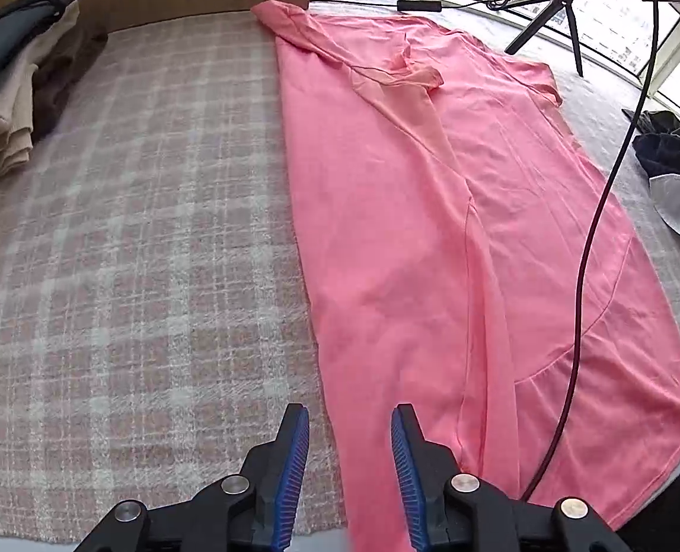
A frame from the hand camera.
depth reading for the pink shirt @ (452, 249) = 246 mm
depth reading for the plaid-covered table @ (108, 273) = 201 mm
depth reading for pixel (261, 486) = 72 mm
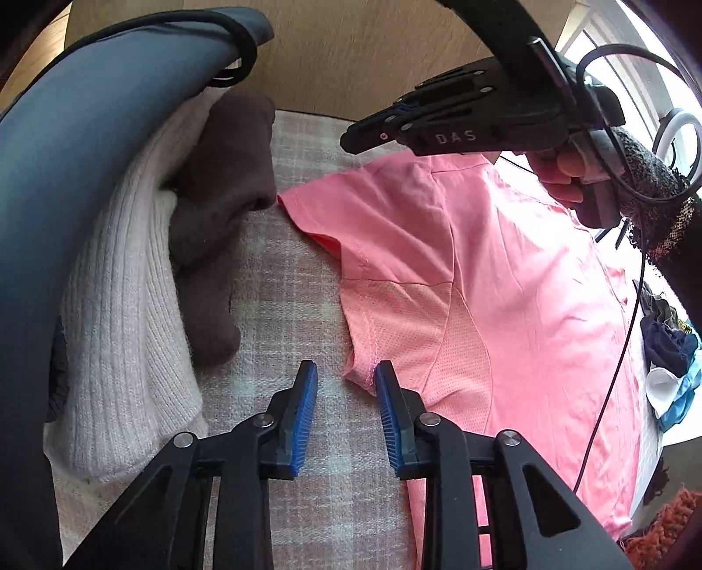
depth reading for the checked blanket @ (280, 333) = 134 mm
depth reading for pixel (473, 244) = 181 mm
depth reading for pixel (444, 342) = 144 mm
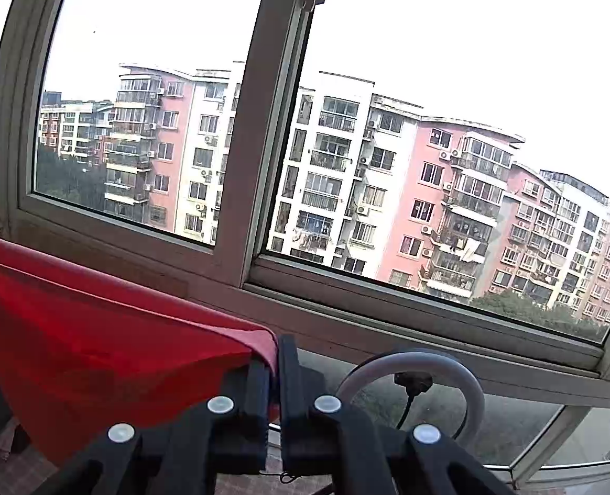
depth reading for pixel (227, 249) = 530 mm
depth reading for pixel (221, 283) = 550 mm
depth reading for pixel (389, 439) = 70 mm
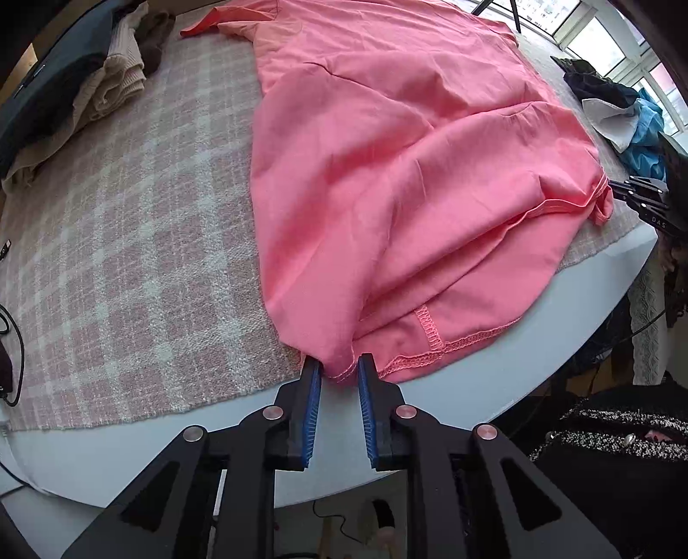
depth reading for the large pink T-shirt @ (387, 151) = 162 mm
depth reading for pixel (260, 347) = 152 mm
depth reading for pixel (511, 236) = 169 mm
